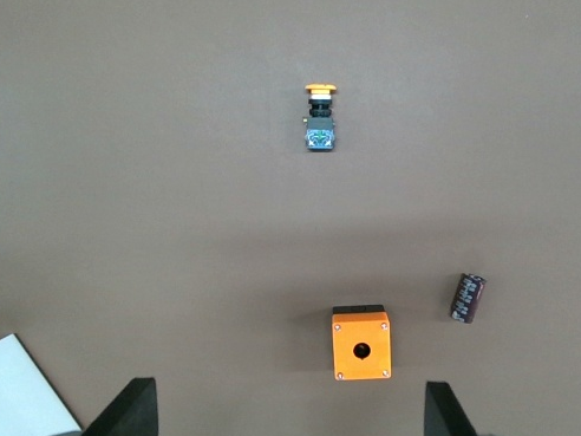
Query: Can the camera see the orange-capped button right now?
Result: Yes
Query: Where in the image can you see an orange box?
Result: column 361, row 342
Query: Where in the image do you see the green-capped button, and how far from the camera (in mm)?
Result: Not visible
